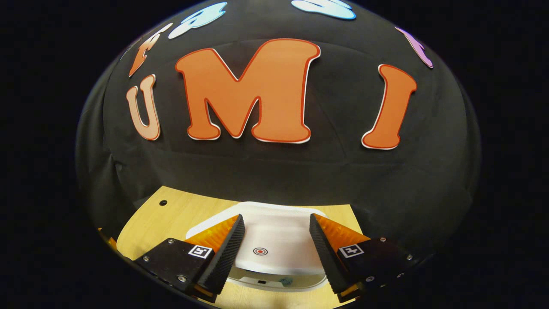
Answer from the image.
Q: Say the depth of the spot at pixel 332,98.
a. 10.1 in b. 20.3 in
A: a
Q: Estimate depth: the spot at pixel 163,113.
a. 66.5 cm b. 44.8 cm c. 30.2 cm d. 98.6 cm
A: c
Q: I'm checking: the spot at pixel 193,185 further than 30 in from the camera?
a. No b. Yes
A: a
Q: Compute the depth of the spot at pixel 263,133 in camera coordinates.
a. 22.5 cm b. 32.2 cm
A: b
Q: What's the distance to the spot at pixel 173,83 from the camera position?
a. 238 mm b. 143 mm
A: a
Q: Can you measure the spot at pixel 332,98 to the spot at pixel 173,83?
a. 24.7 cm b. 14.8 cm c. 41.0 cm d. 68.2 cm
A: c
